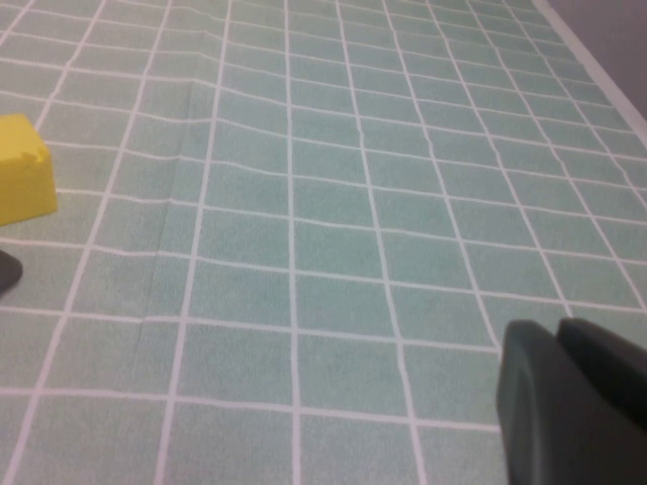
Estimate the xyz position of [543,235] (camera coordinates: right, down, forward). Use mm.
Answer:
(142, -13, 395)

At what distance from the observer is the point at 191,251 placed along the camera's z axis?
31.9 cm

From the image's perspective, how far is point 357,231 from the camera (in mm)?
359

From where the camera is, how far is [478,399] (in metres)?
0.286

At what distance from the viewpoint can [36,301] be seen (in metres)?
0.276

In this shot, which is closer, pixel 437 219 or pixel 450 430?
pixel 450 430

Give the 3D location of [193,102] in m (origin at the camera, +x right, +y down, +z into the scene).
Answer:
(-0.088, -0.106, 0.425)

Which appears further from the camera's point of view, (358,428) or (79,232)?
(79,232)

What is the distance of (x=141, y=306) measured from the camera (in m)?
0.285

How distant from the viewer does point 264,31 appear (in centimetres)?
53.3

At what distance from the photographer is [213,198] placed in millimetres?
354

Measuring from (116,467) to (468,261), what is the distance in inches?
8.75

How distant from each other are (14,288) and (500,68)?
1.546 feet

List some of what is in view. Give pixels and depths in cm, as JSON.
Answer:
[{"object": "yellow cube", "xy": [20, 182], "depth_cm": 29.6}]

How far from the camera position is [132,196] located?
13.43 inches

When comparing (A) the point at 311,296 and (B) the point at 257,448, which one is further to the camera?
(A) the point at 311,296

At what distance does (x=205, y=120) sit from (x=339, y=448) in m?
0.248

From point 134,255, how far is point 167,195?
0.052m
